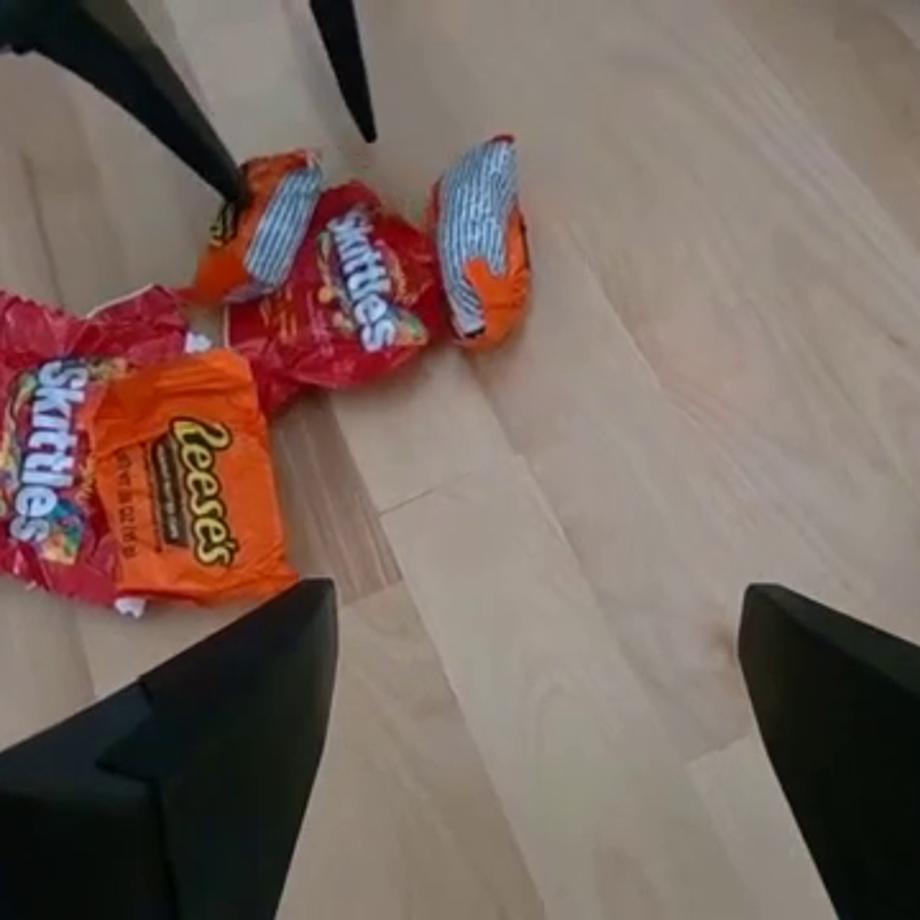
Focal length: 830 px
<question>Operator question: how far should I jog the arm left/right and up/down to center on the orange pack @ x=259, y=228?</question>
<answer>7.5cm to the left / 3.5cm up.</answer>
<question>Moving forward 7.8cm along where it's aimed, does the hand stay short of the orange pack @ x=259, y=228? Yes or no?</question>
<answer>Yes.</answer>
